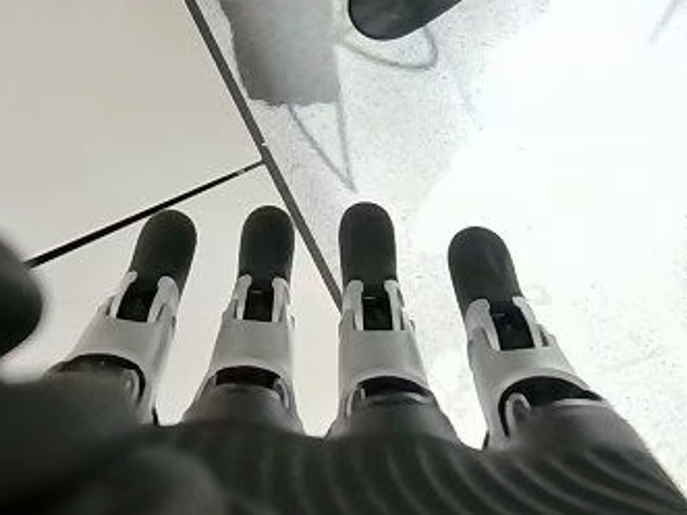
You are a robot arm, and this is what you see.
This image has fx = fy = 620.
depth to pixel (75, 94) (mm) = 290
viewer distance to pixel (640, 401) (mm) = 586
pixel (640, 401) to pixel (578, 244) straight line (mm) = 152
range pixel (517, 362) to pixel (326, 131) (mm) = 507
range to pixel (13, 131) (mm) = 236
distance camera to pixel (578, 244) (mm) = 563
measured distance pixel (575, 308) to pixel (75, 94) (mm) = 459
